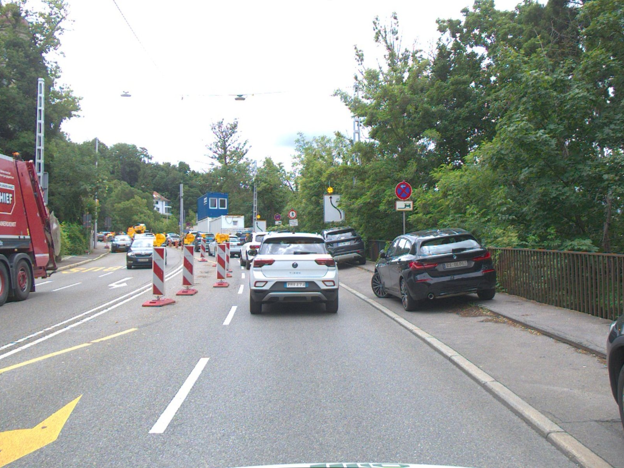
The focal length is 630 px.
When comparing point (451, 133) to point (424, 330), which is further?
point (451, 133)

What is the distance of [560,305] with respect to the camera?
10.9 metres

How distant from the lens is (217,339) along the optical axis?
939cm

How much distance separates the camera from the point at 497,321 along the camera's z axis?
1017 centimetres

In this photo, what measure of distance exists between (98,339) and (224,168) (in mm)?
67304

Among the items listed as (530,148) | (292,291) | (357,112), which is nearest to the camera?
(292,291)

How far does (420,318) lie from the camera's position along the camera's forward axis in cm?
1104

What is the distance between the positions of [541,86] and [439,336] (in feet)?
31.3

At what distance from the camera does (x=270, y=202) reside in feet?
241

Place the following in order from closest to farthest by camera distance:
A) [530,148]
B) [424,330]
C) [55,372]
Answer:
[55,372], [424,330], [530,148]

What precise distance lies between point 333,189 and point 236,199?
3437cm

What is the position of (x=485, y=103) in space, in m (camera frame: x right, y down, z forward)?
(7.81, -5.61, 28.10)

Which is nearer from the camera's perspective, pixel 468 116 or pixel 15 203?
pixel 15 203

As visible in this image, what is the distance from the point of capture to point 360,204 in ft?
91.2

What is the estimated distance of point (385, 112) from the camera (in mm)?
29431

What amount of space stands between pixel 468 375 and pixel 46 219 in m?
14.4

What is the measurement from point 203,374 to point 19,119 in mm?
47950

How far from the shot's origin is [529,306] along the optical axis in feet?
36.2

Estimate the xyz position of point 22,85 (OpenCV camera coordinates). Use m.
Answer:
(-21.78, -10.66, 47.92)

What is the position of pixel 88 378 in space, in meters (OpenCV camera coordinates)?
(-2.42, 1.49, 6.91)

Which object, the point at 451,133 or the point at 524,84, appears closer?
the point at 524,84

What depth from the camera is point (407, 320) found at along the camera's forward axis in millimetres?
10854

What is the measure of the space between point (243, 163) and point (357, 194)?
160 ft
